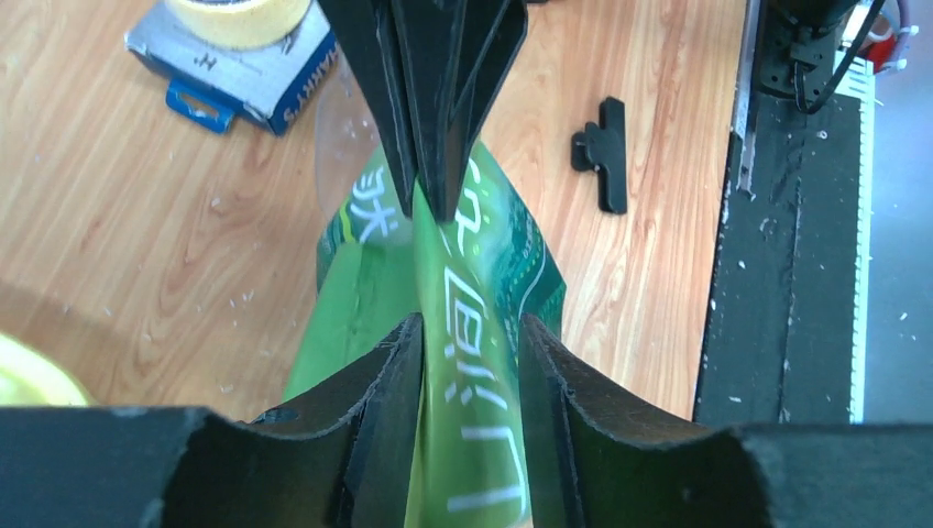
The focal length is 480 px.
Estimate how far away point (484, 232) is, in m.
0.200
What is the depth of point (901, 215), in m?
0.405
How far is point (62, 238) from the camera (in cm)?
32.0
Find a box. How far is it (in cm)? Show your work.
Pixel: (254, 85)
Opposite edges: (146, 66), (327, 69)
Size in pixels = sqrt((327 - 146)^2 + (69 - 66)^2) = 181 px
True size ≈ 12.8 cm
Depth = focal length * true size / size in pixels = 480 * 12.8 / 181 = 33.9 cm
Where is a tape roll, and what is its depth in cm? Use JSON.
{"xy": [241, 24], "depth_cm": 31.2}
